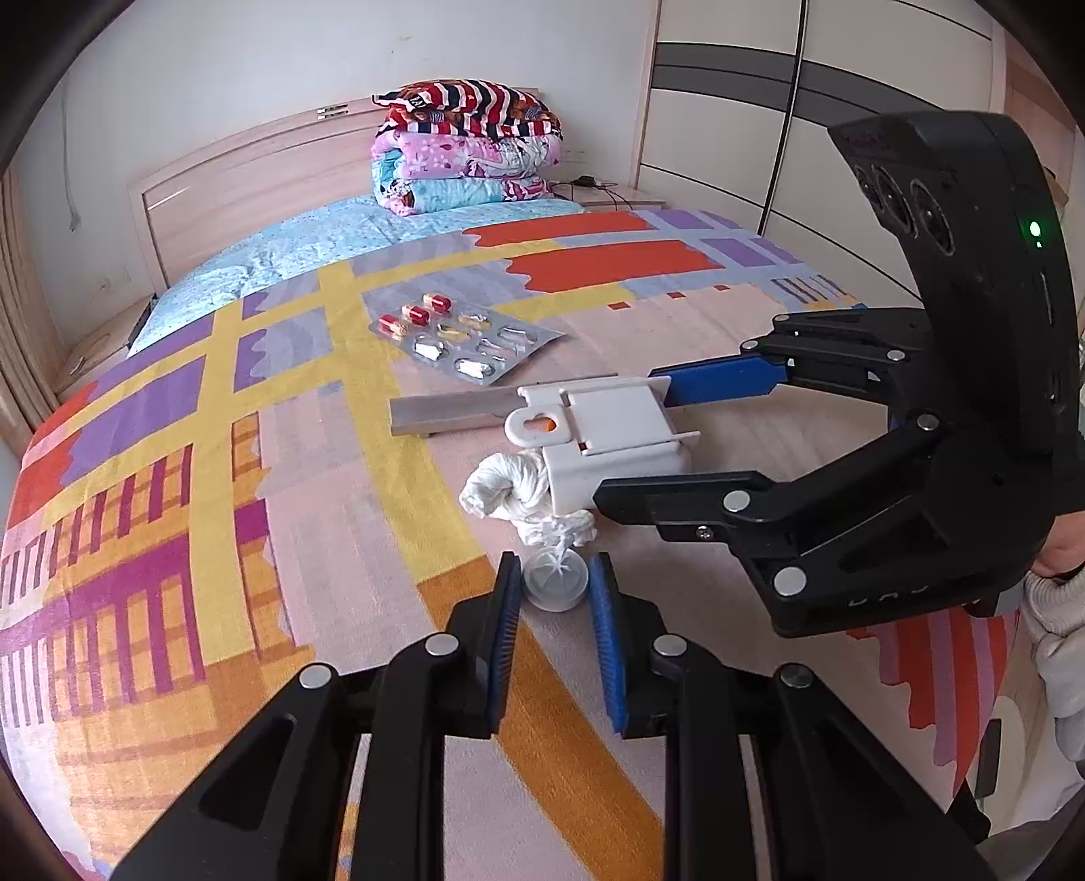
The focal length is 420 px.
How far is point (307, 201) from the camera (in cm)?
120.5
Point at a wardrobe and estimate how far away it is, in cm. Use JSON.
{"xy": [733, 136], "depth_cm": 132.1}
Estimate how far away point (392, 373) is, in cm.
18.7
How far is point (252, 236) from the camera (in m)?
1.14
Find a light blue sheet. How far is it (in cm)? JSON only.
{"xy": [326, 238], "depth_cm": 103.0}
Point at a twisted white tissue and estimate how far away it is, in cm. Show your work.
Position in the image: (506, 488)
Endpoints: (477, 466), (596, 534)
Apparent size = √((596 - 477)² + (534 - 466)²) = 137 px
Actual size ≈ 4.3 cm
Distance = focal length · actual size / apparent size = 420 · 4.3 / 137 = 13.2 cm
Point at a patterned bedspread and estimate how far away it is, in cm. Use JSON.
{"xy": [204, 475], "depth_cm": 13.9}
